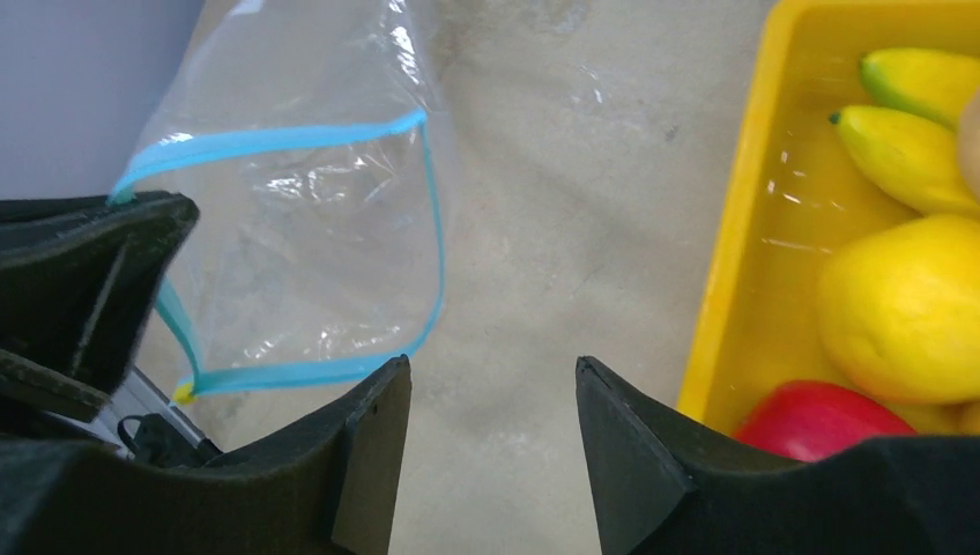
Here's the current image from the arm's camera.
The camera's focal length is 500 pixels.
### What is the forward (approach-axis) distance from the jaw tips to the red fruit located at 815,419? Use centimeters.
It's 1.3 cm.

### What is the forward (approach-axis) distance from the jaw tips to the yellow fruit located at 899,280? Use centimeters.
It's 4.4 cm.

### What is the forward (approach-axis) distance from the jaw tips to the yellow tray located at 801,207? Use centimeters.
It's 12.6 cm.

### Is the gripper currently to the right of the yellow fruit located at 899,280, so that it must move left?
no

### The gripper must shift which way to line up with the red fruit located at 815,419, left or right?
Should be right.

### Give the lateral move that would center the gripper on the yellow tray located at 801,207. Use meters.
0.161 m right, more or less.

